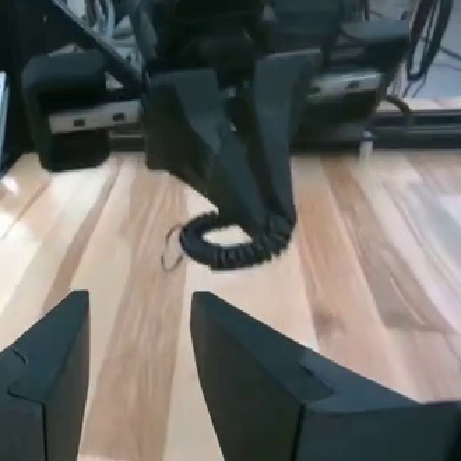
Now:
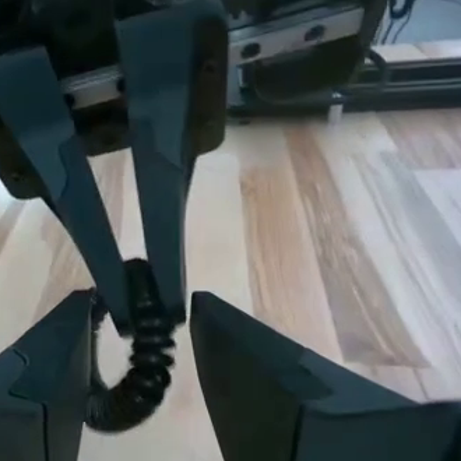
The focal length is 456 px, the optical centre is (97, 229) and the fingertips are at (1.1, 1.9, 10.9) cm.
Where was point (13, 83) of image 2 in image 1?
[190, 87]
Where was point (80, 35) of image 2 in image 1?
[225, 65]
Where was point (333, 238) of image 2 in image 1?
[371, 244]
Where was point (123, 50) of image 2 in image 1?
[256, 76]
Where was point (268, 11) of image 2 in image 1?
[327, 67]
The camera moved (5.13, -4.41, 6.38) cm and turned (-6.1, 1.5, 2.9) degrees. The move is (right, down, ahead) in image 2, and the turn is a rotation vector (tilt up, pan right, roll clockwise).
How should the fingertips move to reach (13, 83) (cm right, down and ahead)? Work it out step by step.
In image 1: (190, 87)
Lens distortion: small
Corrected for the turn = (190, 87) rotated by (6.1, -1.5, -2.9) degrees = (172, 28)
Disparity in x = 172 - 13 = 159 px
Pixels from centre = 172 - 97 = 75 px
Depth = (focal length * move right - pixels from centre * move ahead) / disparity = (456 * 5.13 - 75 * 6.38) / 159 = (2339.28 - 478.5) / 159 = 1860.78 / 159 = 11.7 cm
Right of the camera = (x - centre x) * depth / focal length = (13 - 97) * 11.7 / 456 = -2.2 cm
Down from the camera = (y - centre y) * depth / focal length = (83 - 229) * 11.7 / 456 = -3.7 cm
From the fingertips = (right, down, depth) - fingertips = (-2.2, -3.7, 11.7) - (1.1, 1.9, 10.9) = (-3.3, -5.6, 0.8) cm
If I closed now, would that point be between the fingertips? no
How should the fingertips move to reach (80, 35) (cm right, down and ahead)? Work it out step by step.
In image 1: (225, 65)
Lens distortion: small
Corrected for the turn = (225, 65) rotated by (6.1, -1.5, -2.9) degrees = (208, 3)
Disparity in x = 208 - 80 = 128 px
Pixels from centre = 208 - 97 = 111 px
Depth = (focal length * move right - pixels from centre * move ahead) / disparity = (456 * 5.13 - 111 * 6.38) / 128 = (2339.28 - 708.18) / 128 = 1631.1 / 128 = 12.7 cm
Right of the camera = (x - centre x) * depth / focal length = (80 - 97) * 12.7 / 456 = -0.5 cm
Down from the camera = (y - centre y) * depth / focal length = (35 - 229) * 12.7 / 456 = -5.4 cm
From the fingertips = (right, down, depth) - fingertips = (-0.5, -5.4, 12.7) - (1.1, 1.9, 10.9) = (-1.6, -7.3, 1.8) cm
If I closed now, would that point be between the fingertips? no
